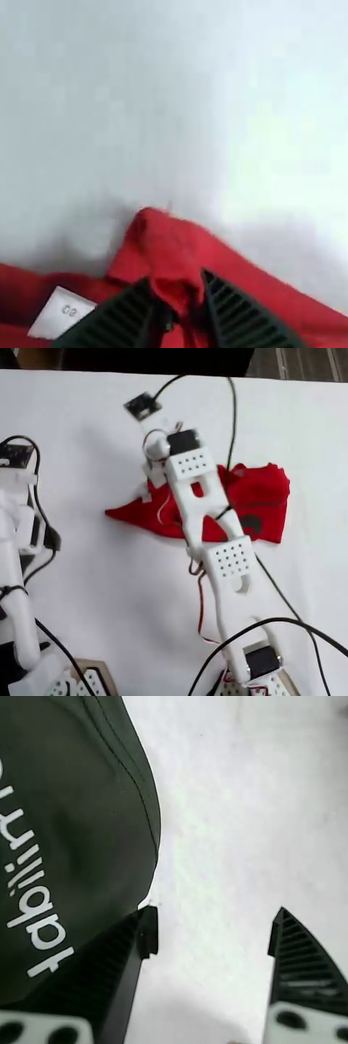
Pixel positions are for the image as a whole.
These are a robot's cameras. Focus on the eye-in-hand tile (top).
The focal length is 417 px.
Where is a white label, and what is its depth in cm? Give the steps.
Pixel: (62, 311)
Edge pixels: (49, 338), (77, 294)
Span in pixels = √((77 - 49)² + (338 - 294)²) = 52 px
True span ≈ 1.7 cm
Distance = focal length · true span / span in pixels = 417 · 1.7 / 52 = 13.6 cm
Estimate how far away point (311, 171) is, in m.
0.157
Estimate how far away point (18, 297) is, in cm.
14.4
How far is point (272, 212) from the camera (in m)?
0.158
